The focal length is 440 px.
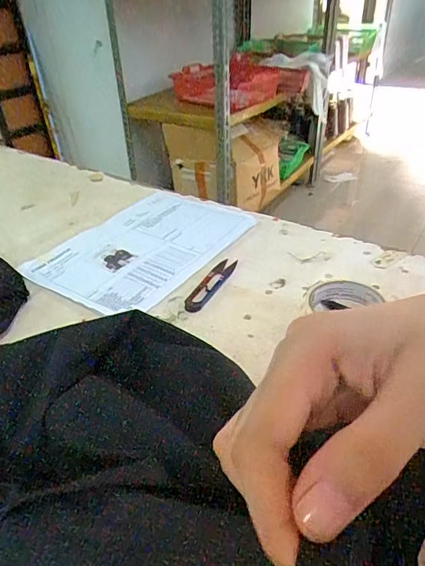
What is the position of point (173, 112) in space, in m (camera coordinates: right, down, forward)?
(-0.153, -0.670, 1.713)

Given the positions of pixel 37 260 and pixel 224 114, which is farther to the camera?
pixel 224 114

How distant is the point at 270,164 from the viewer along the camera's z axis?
7.186 ft

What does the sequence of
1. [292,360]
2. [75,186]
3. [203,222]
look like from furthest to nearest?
[75,186] > [203,222] > [292,360]

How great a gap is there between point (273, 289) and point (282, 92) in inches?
64.33

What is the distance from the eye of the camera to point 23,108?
211.6 centimetres

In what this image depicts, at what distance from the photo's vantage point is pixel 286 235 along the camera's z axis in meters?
0.637

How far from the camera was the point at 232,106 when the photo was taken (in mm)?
1723

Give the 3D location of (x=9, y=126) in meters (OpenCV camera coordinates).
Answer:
(-1.003, -0.773, 2.161)

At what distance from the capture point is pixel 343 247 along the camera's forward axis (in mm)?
598

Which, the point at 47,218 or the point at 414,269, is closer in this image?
the point at 414,269

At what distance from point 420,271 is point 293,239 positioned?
172mm

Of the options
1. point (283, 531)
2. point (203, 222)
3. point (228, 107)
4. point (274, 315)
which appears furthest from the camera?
point (228, 107)

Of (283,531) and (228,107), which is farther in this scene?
(228,107)

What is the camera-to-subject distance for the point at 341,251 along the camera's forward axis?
1.936 feet

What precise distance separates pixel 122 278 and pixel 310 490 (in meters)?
0.470

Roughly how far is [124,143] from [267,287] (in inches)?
67.27

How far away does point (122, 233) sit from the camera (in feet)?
2.136

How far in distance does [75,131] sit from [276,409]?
2330mm

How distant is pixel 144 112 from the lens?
1874 millimetres

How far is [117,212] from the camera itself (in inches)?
28.15

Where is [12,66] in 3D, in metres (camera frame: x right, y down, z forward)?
(-0.899, -0.970, 1.959)

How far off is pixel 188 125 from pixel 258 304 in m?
1.426
